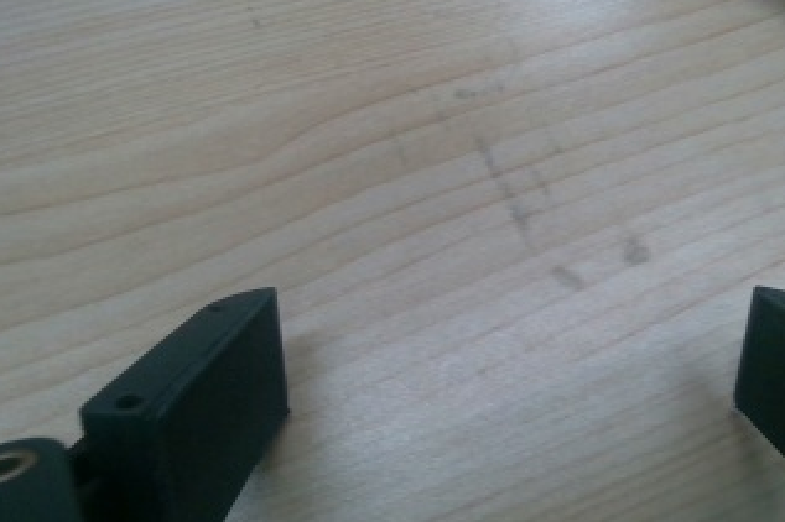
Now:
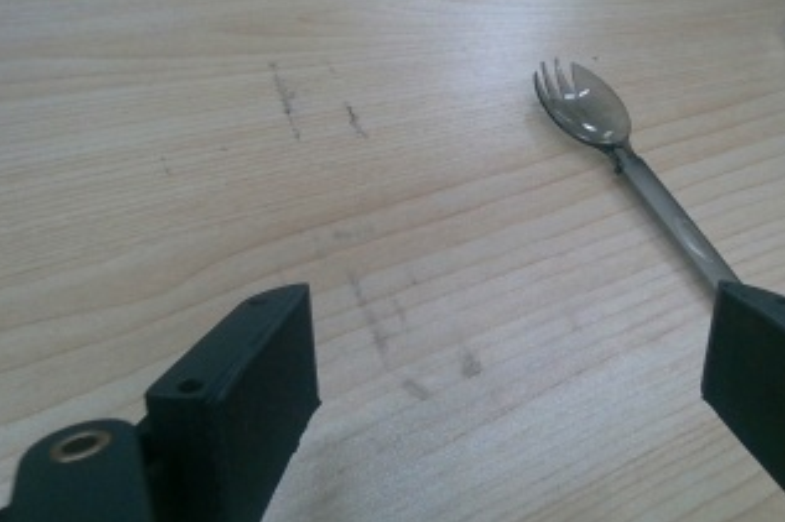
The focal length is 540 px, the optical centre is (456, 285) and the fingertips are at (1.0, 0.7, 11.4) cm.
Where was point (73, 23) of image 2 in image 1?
out of view
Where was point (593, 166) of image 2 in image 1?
[778, 12]
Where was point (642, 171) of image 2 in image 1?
out of view
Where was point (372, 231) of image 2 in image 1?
[502, 90]
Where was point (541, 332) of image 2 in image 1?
[722, 214]
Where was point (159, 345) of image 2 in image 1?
[258, 218]
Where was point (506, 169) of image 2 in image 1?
[665, 16]
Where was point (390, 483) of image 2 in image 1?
[543, 389]
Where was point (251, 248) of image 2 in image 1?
[358, 109]
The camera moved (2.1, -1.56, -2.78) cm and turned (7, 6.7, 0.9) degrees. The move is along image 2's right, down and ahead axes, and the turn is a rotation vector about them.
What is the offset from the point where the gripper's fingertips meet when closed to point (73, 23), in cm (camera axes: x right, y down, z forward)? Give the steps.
Same point in image 1: out of view, so can't triangulate
Depth ≈ 20.2 cm
Right of the camera ≈ -14.5 cm
Down from the camera ≈ -9.9 cm
From the fingertips = (right, down, depth) - fingertips = (-14.5, -9.9, 20.2) - (1.0, 0.7, 11.4) = (-15.5, -10.6, 8.8) cm
Between the fingers? no
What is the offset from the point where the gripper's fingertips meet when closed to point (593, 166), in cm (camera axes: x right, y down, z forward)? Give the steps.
Same point in image 1: (778, 12)
Lens distortion: small
With the camera's turn undone = (778, 12) rotated by (-7, -6.7, -0.9) degrees = (681, 99)
Parallax in x = 681 - 593 = 88 px
Pixels from centre = 681 - 456 = 225 px
Depth = (focal length * move right - pixels from centre * move ahead) / parallax = (540 * 2.1 - 225 * (-2.78)) / 88 = (1134 - (-625.5)) / 88 = 1759.5 / 88 = 20.0 cm
Right of the camera = (x - centre x) * depth / focal length = (593 - 456) * 20.0 / 540 = 5.1 cm
Down from the camera = (y - centre y) * depth / focal length = (166 - 285) * 20.0 / 540 = -4.4 cm
From the fingertips = (right, down, depth) - fingertips = (5.1, -4.4, 20.0) - (1.0, 0.7, 11.4) = (4.1, -5.1, 8.6) cm
Between the fingers? no
